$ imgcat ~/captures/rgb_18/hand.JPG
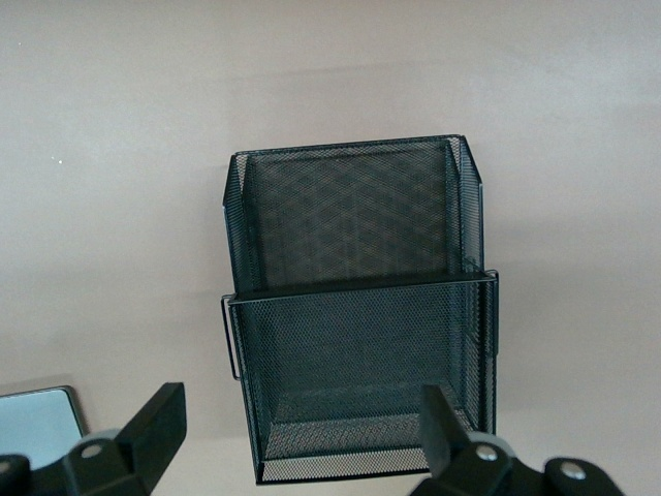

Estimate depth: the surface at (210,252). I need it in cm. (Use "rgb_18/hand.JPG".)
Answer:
50.8 cm.
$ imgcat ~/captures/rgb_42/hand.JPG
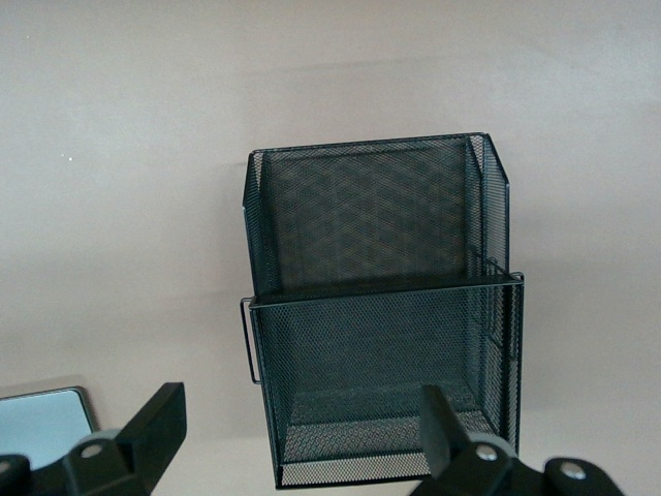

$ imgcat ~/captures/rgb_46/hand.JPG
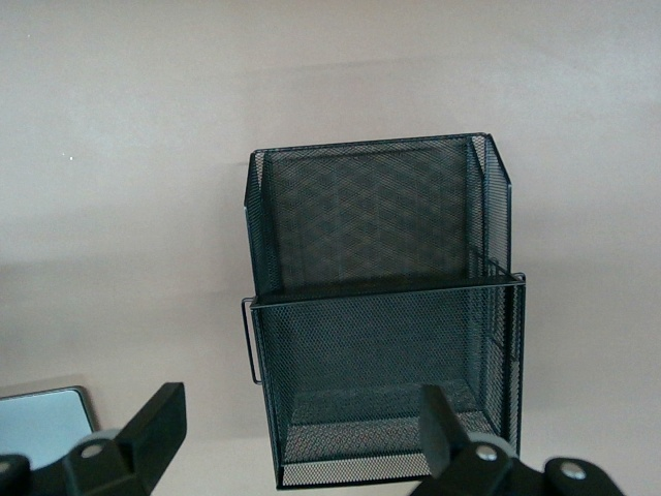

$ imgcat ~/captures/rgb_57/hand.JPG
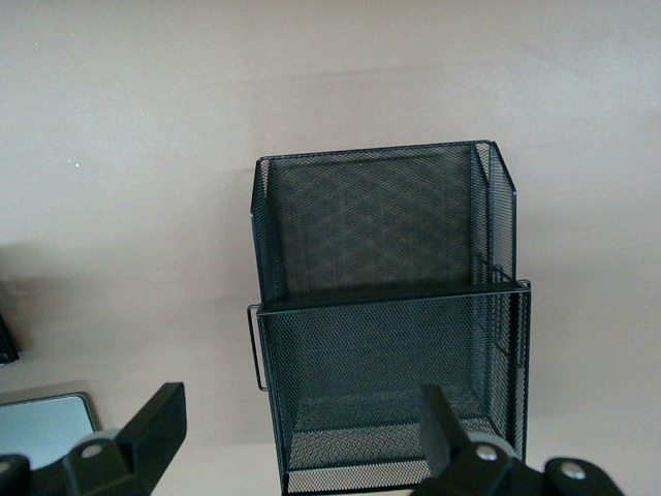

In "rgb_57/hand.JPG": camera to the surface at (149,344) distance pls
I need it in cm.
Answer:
52.3 cm.
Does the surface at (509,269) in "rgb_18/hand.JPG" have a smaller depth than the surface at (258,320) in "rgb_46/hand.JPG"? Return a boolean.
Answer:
False
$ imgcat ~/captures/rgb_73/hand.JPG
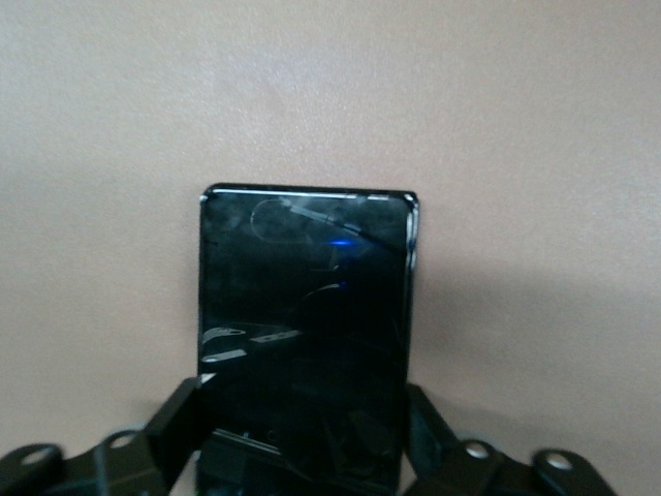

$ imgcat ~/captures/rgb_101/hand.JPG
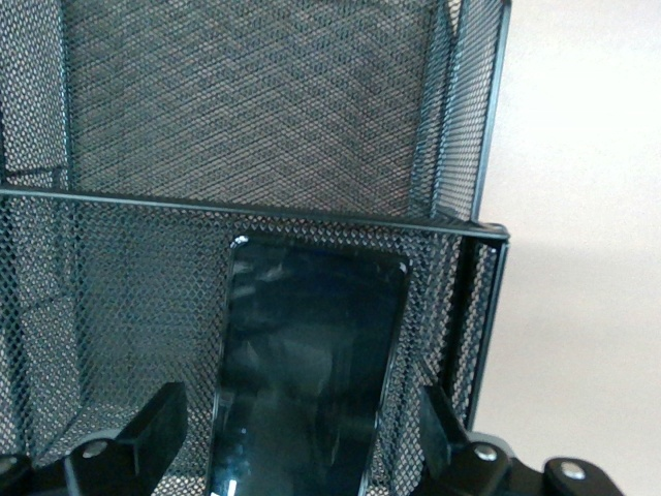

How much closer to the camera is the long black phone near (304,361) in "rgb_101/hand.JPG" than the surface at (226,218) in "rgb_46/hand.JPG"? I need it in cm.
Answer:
32.2 cm.
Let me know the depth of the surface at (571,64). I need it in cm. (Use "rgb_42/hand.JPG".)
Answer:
45.5 cm.
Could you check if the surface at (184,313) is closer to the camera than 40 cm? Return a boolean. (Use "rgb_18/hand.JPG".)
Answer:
False
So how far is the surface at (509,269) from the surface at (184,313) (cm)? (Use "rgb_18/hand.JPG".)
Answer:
42.9 cm.
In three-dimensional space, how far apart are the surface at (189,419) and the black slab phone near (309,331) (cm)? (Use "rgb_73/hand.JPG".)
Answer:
5.2 cm.
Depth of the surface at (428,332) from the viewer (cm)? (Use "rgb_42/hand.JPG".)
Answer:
51.8 cm.
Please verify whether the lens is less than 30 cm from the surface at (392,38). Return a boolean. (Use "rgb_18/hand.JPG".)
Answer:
False
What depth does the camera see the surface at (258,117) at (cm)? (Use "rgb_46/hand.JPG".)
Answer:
46.3 cm.
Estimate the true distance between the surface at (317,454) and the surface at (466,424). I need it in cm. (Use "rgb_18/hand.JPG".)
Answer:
17.5 cm.
